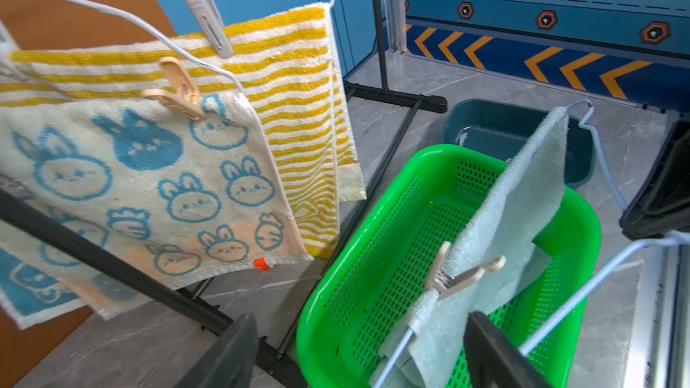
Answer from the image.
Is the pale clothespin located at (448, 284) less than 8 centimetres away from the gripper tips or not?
nope
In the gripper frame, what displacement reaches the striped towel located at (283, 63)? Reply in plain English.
In gripper coordinates, the offset from the fingertips to the striped towel located at (283, 63) is 7.8 centimetres left, 4.1 centimetres up and 23.2 centimetres forward.
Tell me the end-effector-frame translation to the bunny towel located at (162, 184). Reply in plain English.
In the end effector's own frame, reaching the bunny towel located at (162, 184) takes a move of 19.0 centimetres left, 5.3 centimetres down and 17.5 centimetres forward.
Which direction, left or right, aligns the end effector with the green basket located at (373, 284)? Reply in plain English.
Going by the photo, right.
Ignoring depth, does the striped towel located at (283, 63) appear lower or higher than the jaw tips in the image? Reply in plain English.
In the image, the striped towel located at (283, 63) appears higher than the jaw tips.
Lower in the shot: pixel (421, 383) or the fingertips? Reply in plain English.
Pixel (421, 383) is lower in the shot.
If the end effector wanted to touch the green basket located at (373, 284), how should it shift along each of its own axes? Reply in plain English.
The TCP reaches the green basket located at (373, 284) after a tool-frame translation of 1.5 centimetres right, 27.0 centimetres down and 25.9 centimetres forward.
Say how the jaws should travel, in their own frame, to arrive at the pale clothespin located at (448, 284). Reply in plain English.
Move the gripper 7.3 centimetres right, 11.1 centimetres down and 11.7 centimetres forward.
